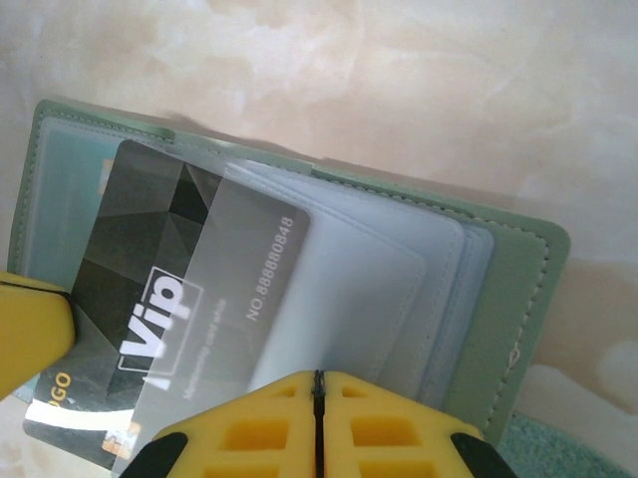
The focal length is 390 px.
Someone wants to drag the card holder at (508,299) to the grey VIP card at (169,299). Do they drag it right or left in the picture? left
Considering only up and down in the image, which one takes the gripper away from the card holder at (508,299)? down
